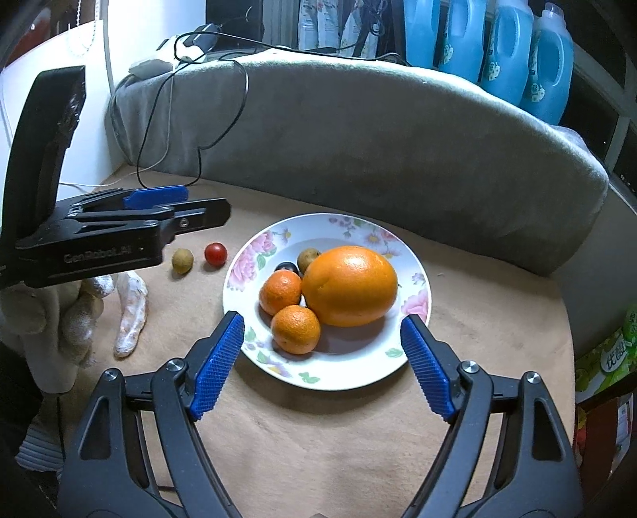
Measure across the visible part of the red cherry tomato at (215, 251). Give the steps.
Real size ≈ 2.6 cm
Endpoints: (215, 242), (215, 267)
Size in the image = 267 − 242 = 25 px
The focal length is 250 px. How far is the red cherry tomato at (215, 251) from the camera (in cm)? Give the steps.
Distance from the camera = focal length × real size ÷ size in the image = 250 × 2.6 ÷ 25 = 26.0 cm
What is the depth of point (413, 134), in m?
0.211
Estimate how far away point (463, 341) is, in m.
0.191
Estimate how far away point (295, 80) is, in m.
0.211
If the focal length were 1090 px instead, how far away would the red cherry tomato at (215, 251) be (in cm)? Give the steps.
Distance from the camera = focal length × real size ÷ size in the image = 1090 × 2.6 ÷ 25 = 113.4 cm
